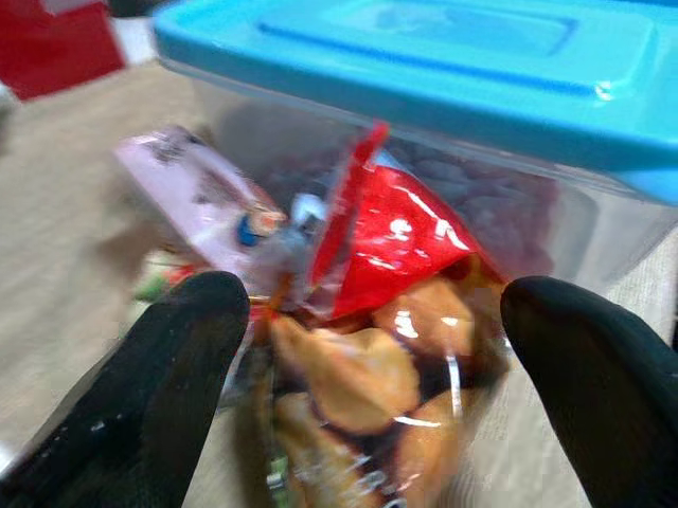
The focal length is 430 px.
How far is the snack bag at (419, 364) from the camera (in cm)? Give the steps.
Physical size ≈ 4.9 cm
Edges: (304, 301), (485, 401)
Size in pixels = √((485 − 304)² + (401 − 301)²) = 207 px
Depth = focal length × physical size / size in pixels = 430 × 4.9 / 207 = 10.2 cm
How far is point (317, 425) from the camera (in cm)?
9.5
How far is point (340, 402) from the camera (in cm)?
9.5
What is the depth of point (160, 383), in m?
0.060
